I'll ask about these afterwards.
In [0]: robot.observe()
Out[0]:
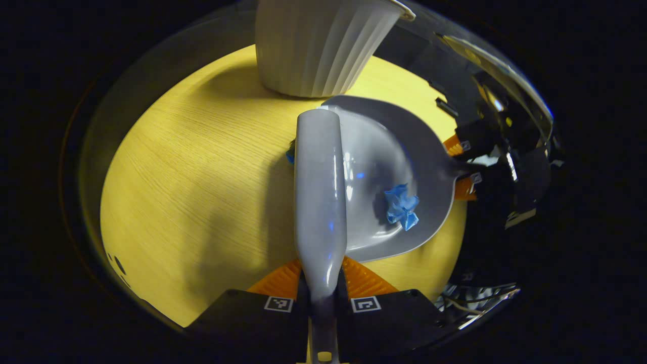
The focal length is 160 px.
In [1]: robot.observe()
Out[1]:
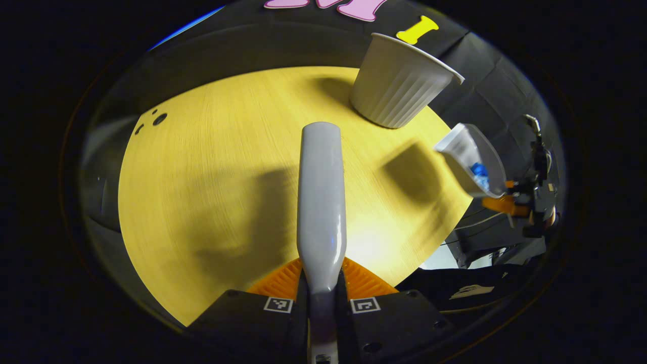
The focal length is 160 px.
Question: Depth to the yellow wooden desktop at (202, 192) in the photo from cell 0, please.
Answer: ~6.3in.

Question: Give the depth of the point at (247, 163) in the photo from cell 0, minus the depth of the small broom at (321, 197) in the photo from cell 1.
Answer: 3.1in.

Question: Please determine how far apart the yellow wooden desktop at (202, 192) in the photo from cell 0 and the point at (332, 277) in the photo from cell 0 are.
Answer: ~7.1in.

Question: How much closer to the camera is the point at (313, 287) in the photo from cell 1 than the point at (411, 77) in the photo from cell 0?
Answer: 10.2in.

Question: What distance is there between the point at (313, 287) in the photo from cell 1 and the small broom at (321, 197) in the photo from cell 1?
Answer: ~2.8in.

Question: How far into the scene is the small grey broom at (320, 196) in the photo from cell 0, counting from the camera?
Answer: ~4.1in.

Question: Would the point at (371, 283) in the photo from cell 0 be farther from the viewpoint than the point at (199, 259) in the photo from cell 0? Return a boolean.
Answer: False

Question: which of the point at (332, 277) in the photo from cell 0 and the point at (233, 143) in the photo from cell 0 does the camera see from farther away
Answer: The point at (233, 143) in the photo from cell 0.

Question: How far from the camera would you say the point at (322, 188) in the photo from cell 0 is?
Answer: ~4.2in.

